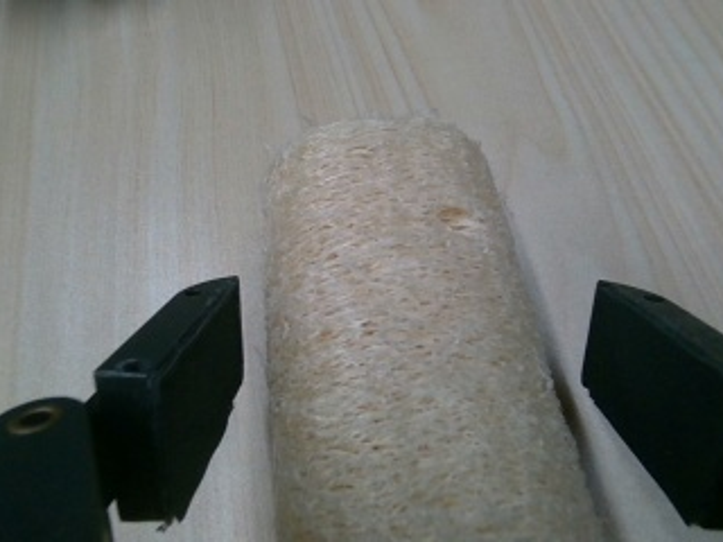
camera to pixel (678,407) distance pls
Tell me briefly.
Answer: I'd estimate 6.9 cm.
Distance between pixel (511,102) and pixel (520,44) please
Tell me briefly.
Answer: 2.5 cm
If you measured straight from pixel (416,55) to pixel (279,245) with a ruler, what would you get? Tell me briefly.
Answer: 9.9 cm
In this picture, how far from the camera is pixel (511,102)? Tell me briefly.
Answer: That's 14.6 cm.
